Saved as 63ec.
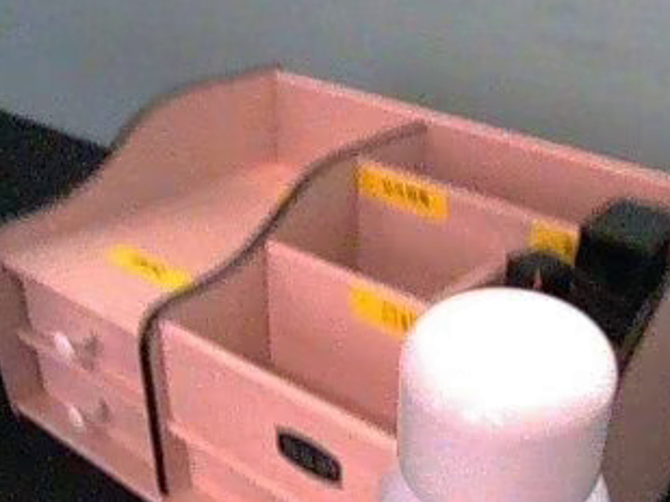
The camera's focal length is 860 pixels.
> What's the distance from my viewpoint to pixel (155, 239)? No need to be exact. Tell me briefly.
Looks like 419 millimetres.
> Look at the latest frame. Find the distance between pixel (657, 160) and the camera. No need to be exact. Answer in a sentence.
It's about 455 millimetres away.
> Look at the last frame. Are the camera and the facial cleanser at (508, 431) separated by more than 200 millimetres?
No.
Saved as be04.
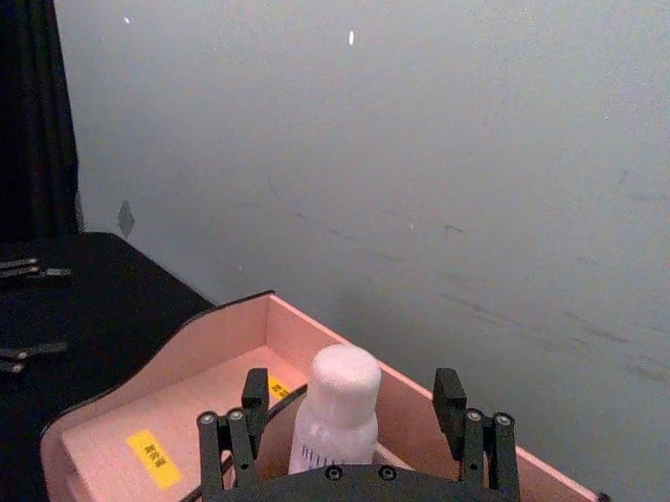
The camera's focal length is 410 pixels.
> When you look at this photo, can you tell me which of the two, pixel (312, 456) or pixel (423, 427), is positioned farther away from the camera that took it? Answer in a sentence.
Pixel (423, 427) is further.
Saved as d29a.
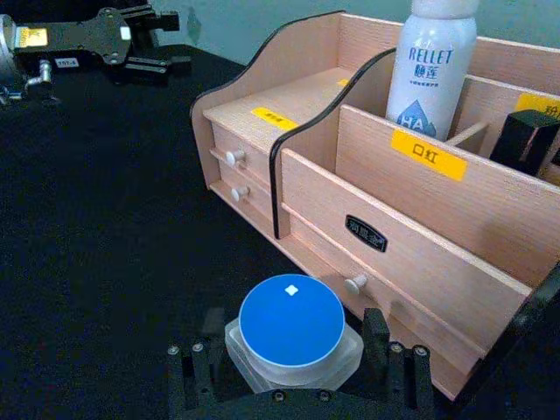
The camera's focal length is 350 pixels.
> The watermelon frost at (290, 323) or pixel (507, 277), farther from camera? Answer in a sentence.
That's the watermelon frost at (290, 323).
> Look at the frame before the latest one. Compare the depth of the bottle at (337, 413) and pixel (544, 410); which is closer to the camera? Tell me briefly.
The bottle at (337, 413), it seems.
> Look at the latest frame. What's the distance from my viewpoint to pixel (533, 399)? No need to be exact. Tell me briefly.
Approximately 189 millimetres.
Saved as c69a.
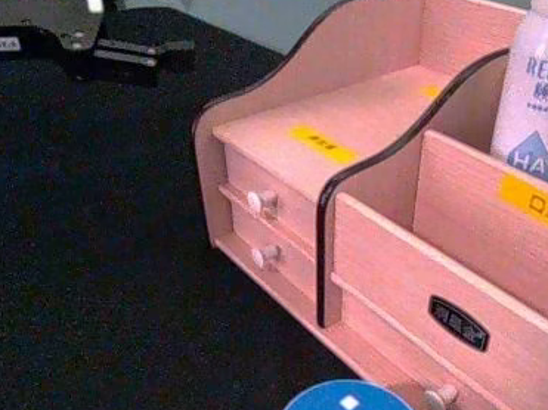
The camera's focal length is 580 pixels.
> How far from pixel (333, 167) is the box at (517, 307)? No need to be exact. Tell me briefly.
About 130 millimetres apart.
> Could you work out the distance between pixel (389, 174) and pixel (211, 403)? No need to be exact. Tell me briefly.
approx 141 millimetres
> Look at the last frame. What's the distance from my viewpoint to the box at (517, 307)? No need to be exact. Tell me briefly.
196 millimetres from the camera.
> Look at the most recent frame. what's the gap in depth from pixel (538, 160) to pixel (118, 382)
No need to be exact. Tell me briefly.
About 42 millimetres further away.
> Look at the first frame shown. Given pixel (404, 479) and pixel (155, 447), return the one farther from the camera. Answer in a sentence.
Pixel (155, 447) is further away.
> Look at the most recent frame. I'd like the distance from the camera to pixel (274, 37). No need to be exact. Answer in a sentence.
I'd estimate 718 millimetres.
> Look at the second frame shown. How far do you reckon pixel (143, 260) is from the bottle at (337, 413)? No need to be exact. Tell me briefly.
~616 millimetres
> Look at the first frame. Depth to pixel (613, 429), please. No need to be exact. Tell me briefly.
About 271 millimetres from the camera.
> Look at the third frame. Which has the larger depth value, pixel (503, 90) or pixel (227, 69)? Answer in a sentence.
That would be pixel (227, 69).
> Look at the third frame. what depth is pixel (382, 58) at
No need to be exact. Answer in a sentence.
I'd say 255 millimetres.
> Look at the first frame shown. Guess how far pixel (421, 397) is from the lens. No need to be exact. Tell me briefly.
Depth: 122 millimetres.
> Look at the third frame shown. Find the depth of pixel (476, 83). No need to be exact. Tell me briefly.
About 226 millimetres.
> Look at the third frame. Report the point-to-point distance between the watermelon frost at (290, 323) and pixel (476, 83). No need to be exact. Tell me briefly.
Best guess: 195 millimetres.
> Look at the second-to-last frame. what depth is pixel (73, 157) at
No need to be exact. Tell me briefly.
Close to 418 millimetres.
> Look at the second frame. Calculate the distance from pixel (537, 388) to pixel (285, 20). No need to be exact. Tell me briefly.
approx 410 millimetres
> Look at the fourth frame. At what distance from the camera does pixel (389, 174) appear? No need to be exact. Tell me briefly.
283 millimetres from the camera.
